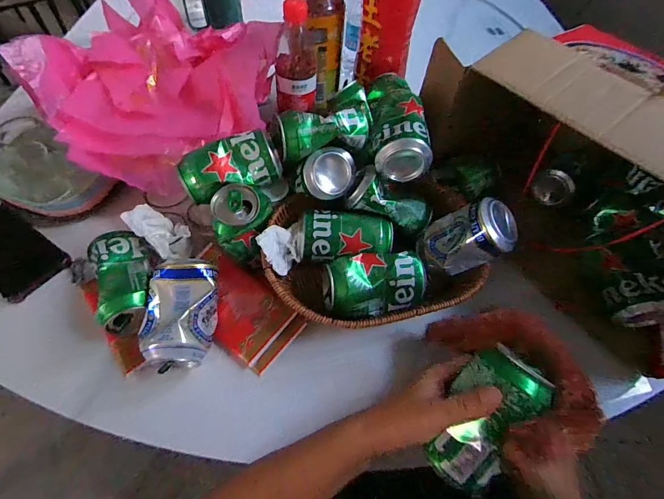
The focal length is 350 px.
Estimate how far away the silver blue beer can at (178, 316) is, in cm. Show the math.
Edges: (189, 259), (164, 372)
Physical size ≈ 12.6 cm
Size in pixels = √((189 − 164)² + (372 − 259)²) = 116 px
Depth = focal length × physical size / size in pixels = 350 × 12.6 / 116 = 38.0 cm
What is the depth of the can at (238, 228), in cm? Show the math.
Edges: (242, 184), (242, 263)
Physical size ≈ 9.1 cm
Size in pixels = 263 − 184 = 79 px
Depth = focal length × physical size / size in pixels = 350 × 9.1 / 79 = 40.3 cm
